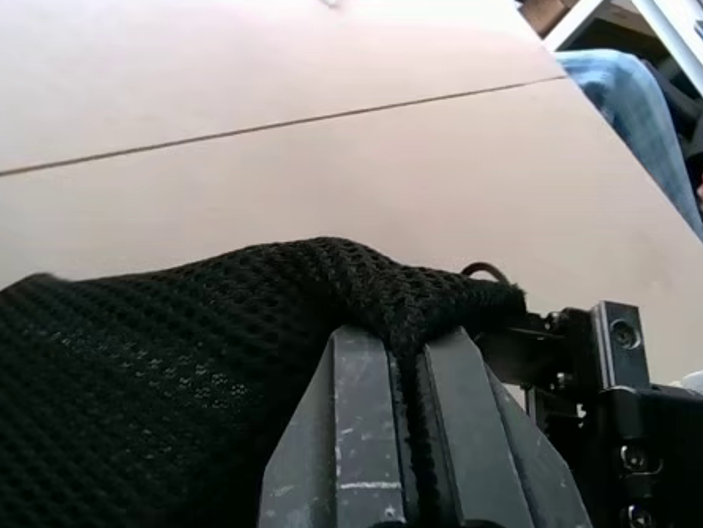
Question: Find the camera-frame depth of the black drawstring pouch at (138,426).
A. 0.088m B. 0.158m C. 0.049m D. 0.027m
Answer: A

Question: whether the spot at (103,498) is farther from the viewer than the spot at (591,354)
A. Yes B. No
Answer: B

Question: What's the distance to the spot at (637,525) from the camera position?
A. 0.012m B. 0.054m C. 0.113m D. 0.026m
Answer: C

